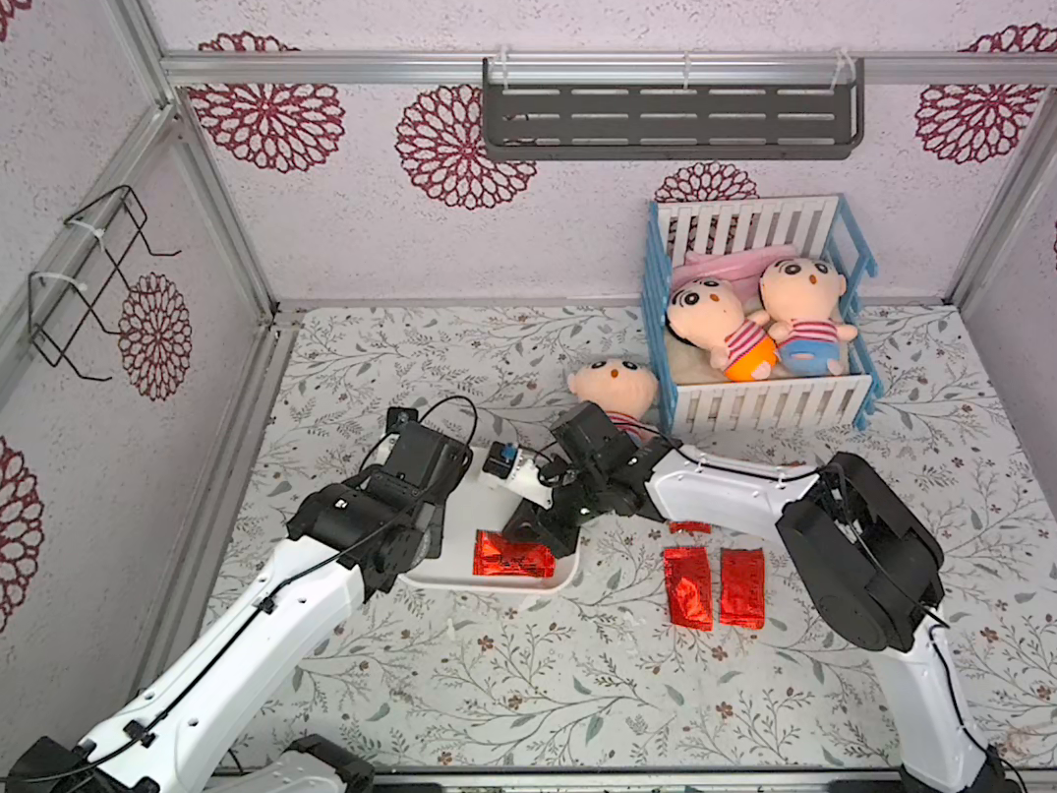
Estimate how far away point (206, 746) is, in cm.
42.3
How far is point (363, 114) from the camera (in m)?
1.018
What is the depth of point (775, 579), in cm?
93.4
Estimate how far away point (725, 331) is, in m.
1.037
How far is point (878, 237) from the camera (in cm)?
118.9
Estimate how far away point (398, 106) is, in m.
1.008
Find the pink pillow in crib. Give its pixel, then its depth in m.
(740, 269), 1.136 m
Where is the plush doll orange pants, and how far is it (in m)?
(704, 313), 1.041 m
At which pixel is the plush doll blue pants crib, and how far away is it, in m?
(805, 293), 1.027 m
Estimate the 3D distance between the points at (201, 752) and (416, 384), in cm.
74.0
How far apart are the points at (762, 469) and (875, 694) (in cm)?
40.0
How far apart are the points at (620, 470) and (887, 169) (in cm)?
68.5
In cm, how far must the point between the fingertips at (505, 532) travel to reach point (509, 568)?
4.4
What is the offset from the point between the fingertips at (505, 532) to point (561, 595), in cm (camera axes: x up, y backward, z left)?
-7.6, 1.2, -7.1
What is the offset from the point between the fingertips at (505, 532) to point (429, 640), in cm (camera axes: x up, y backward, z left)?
-12.1, 4.1, 8.8
